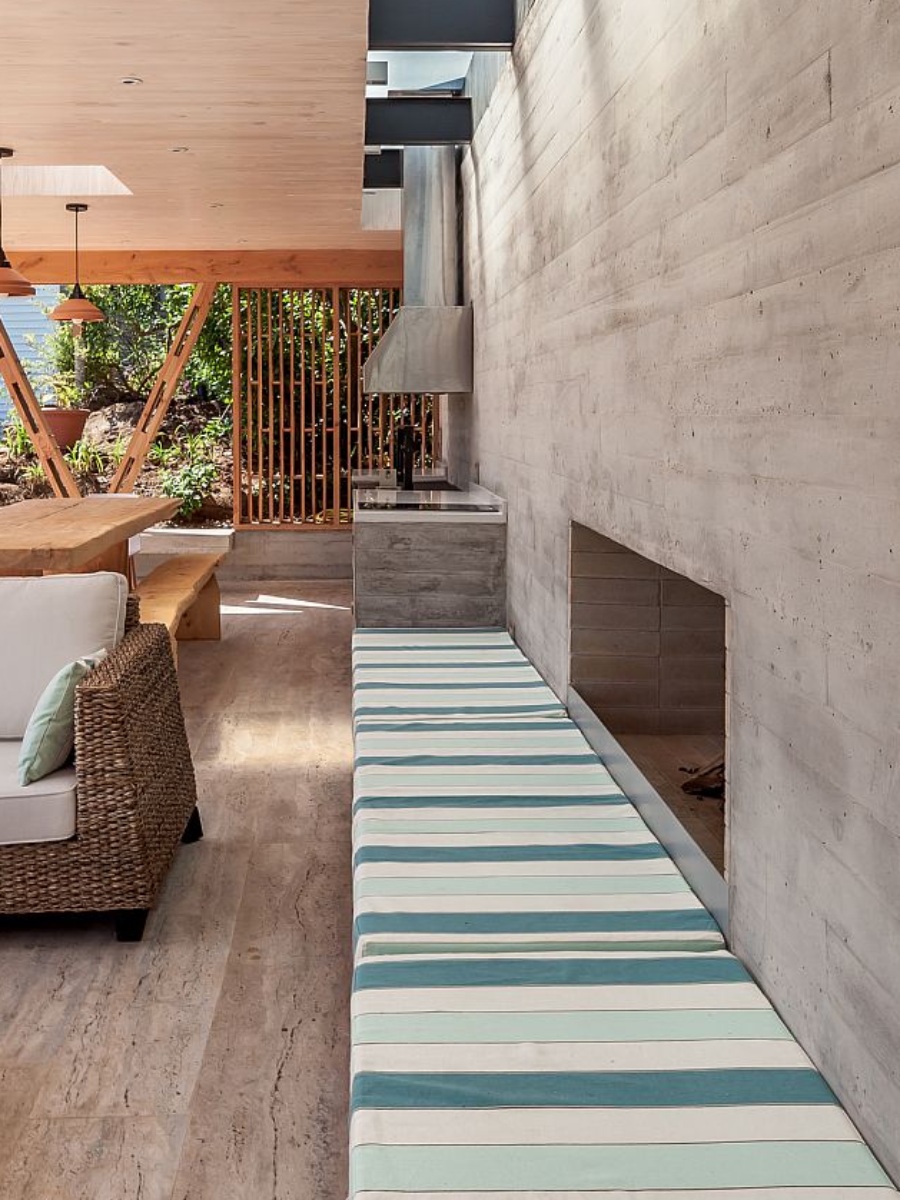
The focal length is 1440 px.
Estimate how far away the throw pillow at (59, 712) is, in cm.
342.8
